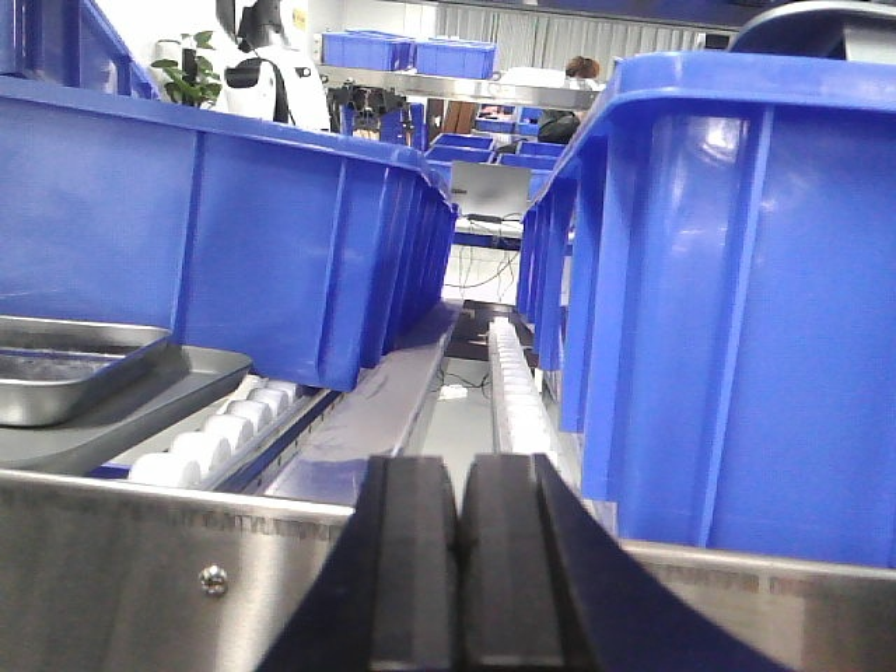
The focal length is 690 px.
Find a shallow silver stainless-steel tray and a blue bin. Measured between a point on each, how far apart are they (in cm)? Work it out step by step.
Shallow silver stainless-steel tray: pixel (60, 364), depth ~ 44.3 cm
Blue bin: pixel (254, 244), depth ~ 47.0 cm
Offset across the image ~ 13.9 cm
Depth offset = 47.0 - 44.3 = 2.7 cm
Total distance = sqrt(offset across the image**2 + depth offset**2) = sqrt(13.9**2 + 2.7**2) = 14.2 cm
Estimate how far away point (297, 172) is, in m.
0.458
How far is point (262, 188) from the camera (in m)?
0.461
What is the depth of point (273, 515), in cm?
20.9
